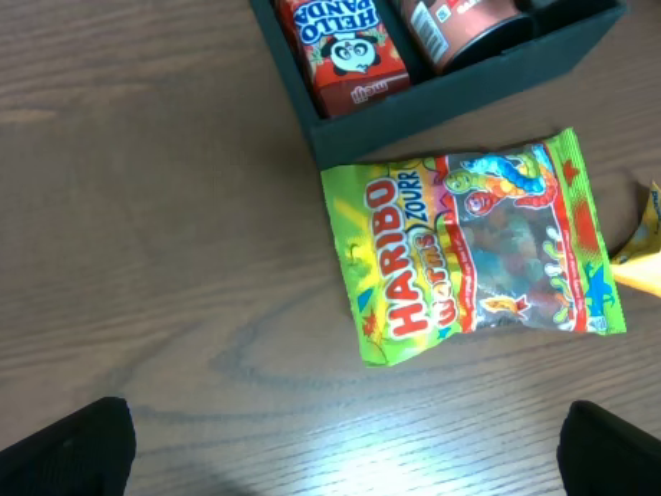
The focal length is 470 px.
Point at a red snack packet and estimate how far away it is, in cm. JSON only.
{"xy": [357, 71], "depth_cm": 29.1}
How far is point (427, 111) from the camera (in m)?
0.308
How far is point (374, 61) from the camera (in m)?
0.292
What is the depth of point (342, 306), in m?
0.330
